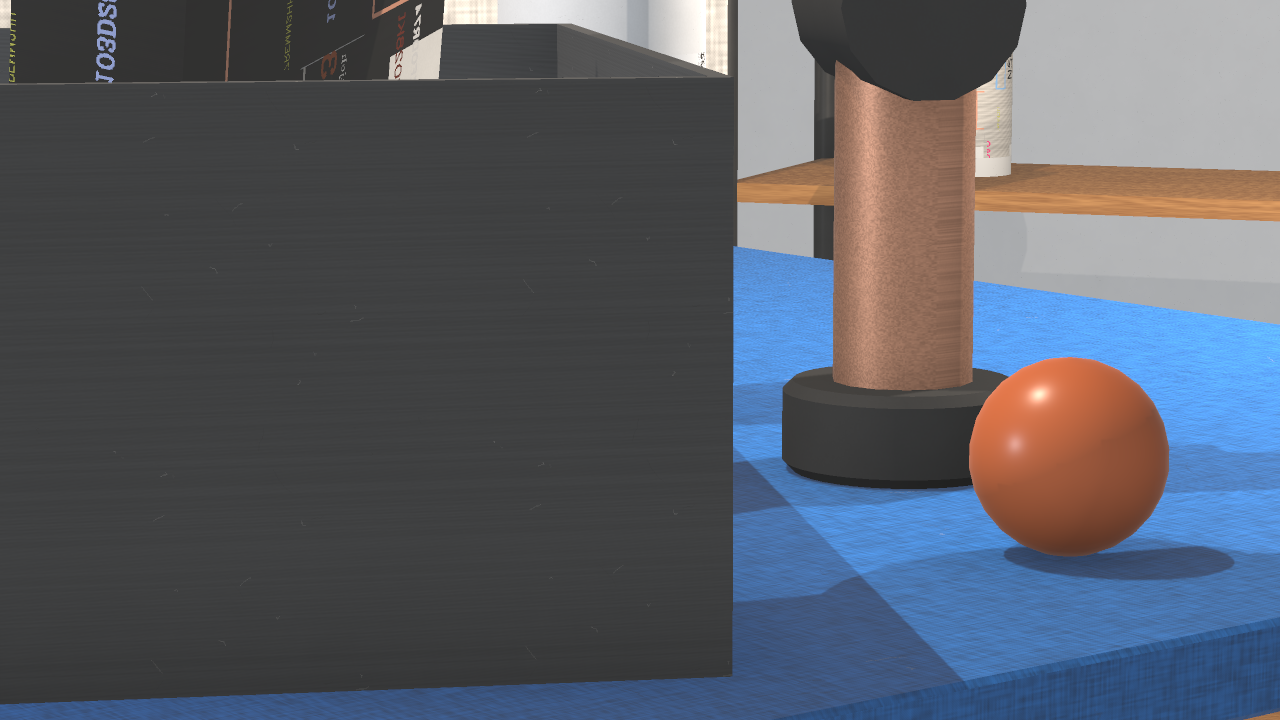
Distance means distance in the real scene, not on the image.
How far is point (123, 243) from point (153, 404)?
0.045 m

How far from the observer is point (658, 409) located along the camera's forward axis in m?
0.862

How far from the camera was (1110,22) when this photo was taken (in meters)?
4.326

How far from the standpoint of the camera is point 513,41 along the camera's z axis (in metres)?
1.215

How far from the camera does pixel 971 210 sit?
117.1cm

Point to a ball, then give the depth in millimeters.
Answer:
(1069, 456), 1000 millimeters

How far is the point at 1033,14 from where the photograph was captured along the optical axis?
4365 millimetres

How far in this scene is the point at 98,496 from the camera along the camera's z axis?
2.766ft

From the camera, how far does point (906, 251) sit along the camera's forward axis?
1156 mm

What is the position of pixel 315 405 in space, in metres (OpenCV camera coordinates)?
(-0.089, 0.013, 0.848)

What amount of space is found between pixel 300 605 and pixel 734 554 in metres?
0.223

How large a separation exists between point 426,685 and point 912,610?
17.2 centimetres

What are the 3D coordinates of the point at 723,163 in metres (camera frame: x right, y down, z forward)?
(0.023, -0.054, 0.854)

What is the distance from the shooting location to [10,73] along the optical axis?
957mm

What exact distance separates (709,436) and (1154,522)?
281 mm

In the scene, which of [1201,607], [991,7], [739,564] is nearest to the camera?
[1201,607]

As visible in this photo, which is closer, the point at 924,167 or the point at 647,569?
the point at 647,569

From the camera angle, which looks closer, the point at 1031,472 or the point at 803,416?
the point at 1031,472
